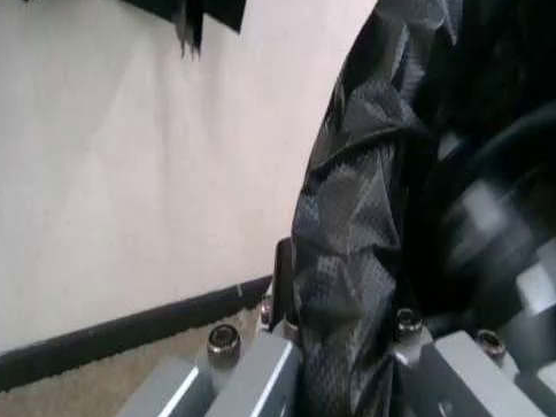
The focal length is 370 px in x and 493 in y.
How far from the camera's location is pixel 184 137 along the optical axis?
0.481 m

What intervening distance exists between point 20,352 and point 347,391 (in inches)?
21.97

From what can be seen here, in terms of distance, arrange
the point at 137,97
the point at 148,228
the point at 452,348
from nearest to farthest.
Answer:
the point at 452,348, the point at 137,97, the point at 148,228

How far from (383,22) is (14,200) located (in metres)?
0.435

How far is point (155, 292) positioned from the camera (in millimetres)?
578

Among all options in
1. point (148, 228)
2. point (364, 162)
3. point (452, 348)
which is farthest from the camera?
point (148, 228)

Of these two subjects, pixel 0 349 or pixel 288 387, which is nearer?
pixel 288 387

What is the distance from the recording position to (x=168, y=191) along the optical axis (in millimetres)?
506

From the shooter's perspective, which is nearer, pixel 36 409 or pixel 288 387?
pixel 288 387

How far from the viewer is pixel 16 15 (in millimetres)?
342

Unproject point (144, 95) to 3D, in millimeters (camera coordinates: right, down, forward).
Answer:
(-151, -95, 432)

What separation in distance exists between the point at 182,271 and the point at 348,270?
0.526 metres

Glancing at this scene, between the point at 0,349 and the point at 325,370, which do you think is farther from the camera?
the point at 0,349

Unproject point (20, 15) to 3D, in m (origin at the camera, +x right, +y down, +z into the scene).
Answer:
(-0.227, -0.127, 0.343)

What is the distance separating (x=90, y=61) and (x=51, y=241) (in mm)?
176

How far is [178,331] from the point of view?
24.94 inches

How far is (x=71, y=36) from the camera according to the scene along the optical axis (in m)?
0.369

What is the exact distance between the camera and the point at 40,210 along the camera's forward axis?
43.1 cm

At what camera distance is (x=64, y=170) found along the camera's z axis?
1.391 ft

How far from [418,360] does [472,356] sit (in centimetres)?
1.4

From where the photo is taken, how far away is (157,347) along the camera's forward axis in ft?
2.002

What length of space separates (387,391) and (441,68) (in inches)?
2.92

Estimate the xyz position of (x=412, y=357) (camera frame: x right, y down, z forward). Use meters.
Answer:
(0.033, 0.027, 0.087)
